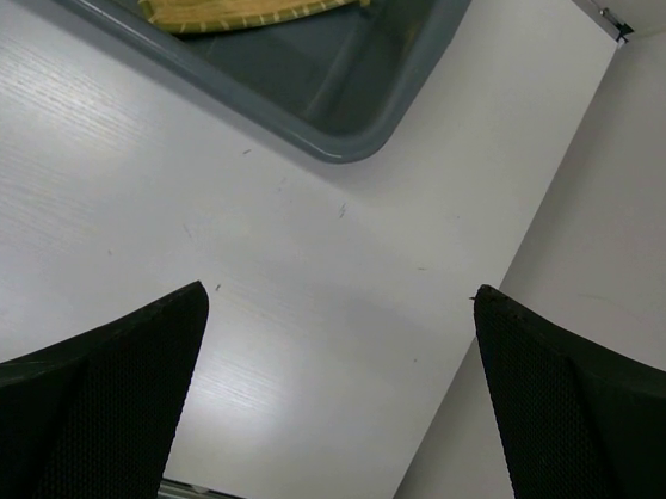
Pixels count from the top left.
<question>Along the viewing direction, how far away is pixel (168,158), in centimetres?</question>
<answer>Around 45.4 centimetres.</answer>
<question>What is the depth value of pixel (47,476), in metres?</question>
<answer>Around 0.078 metres.</answer>
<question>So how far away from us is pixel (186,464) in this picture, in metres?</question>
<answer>Around 0.516 metres.</answer>
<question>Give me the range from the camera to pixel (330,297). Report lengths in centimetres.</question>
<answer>Around 52.7 centimetres.</answer>
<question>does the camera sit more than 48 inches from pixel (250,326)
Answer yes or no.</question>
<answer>No.</answer>
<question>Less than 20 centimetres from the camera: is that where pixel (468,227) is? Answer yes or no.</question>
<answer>No.</answer>
